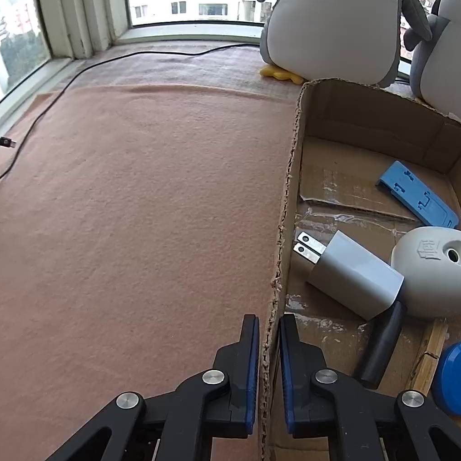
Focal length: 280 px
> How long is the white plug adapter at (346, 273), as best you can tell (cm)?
6.3 cm
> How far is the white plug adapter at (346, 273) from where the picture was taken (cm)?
13.7 cm
